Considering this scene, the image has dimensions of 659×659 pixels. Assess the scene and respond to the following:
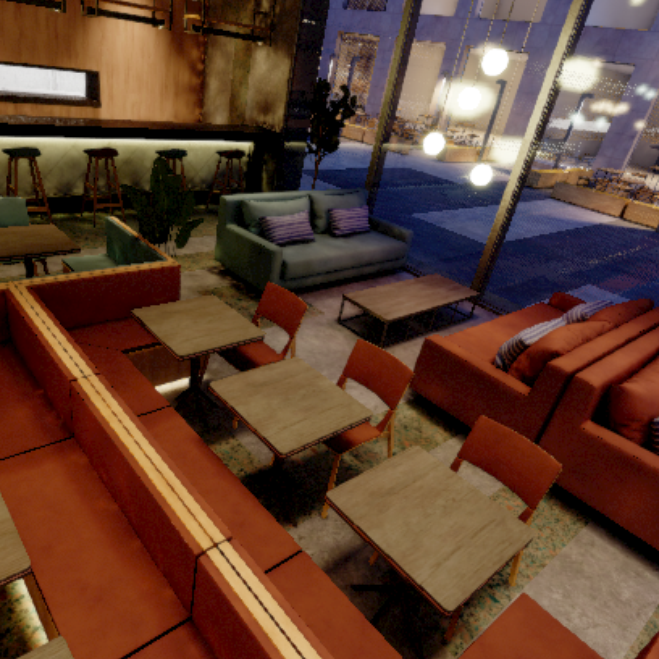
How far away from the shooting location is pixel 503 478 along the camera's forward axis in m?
2.73

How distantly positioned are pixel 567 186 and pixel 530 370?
1436 cm

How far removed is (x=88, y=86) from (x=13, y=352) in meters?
7.21

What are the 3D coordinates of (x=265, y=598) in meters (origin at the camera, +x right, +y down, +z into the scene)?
(-0.22, 0.89, 1.66)

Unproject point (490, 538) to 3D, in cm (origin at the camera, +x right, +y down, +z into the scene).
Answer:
(64, 86, 216)

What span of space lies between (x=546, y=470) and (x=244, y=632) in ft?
5.50

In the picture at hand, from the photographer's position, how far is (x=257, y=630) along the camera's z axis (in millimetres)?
1554

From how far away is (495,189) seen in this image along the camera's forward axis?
16.5 meters

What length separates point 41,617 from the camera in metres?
2.06

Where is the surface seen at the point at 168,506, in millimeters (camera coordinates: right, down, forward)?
(-623, 680, 1896)

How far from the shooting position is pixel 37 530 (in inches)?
81.1

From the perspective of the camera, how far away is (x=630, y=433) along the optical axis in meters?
3.46

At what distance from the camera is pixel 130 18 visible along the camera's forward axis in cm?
668

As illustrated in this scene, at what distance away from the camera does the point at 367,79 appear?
107 ft

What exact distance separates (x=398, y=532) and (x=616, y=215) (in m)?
16.0

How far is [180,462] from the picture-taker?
8.51 feet

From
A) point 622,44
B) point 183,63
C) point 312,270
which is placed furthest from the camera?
point 622,44

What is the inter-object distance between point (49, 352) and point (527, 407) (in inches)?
120

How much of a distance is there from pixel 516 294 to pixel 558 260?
2.73 meters

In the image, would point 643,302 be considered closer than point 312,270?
Yes

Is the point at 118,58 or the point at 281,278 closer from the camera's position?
the point at 281,278

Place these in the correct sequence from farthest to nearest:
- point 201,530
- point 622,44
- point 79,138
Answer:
point 622,44, point 79,138, point 201,530
